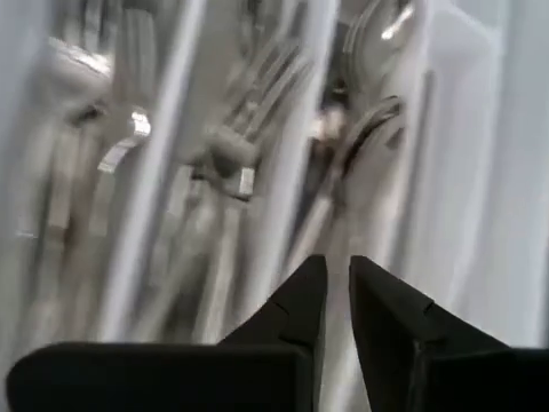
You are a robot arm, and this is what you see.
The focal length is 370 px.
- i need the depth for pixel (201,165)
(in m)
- roughly 0.177 metres
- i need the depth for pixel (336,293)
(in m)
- roughly 0.196 metres
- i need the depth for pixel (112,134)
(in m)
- roughly 0.158 metres
